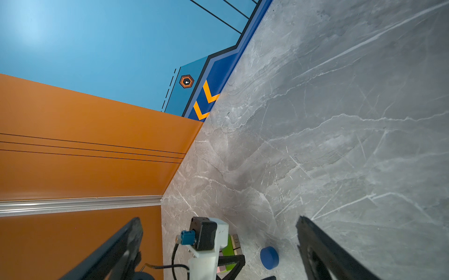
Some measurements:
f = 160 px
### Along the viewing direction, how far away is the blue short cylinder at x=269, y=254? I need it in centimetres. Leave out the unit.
27.8

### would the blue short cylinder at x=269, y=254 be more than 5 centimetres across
no

